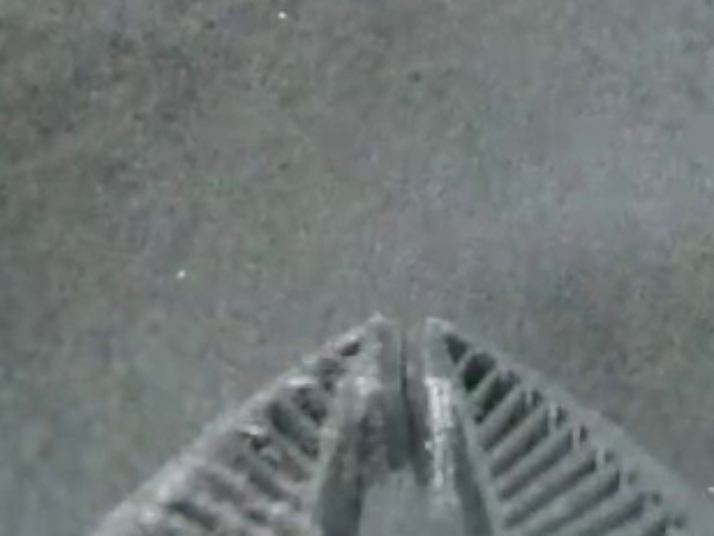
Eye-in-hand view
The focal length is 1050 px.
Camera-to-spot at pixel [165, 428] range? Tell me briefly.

Its depth is about 0.164 metres.

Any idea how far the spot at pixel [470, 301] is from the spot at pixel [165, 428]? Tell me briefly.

It comes to 0.050 metres.

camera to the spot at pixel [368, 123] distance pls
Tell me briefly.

It's 0.170 metres away.

